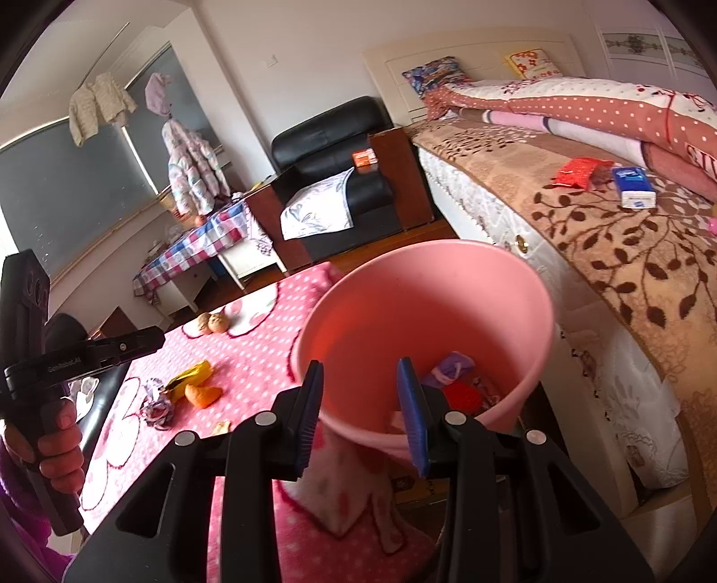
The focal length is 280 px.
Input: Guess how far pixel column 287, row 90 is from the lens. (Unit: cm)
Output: 154.3 centimetres
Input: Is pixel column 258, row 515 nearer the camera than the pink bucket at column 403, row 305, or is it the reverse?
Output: pixel column 258, row 515
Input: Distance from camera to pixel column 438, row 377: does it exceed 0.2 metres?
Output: yes
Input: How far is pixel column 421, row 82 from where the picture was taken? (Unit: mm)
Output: 1321 millimetres
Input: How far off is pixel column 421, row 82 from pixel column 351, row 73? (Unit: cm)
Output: 52.3 centimetres
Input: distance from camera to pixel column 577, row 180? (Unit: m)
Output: 0.274 metres
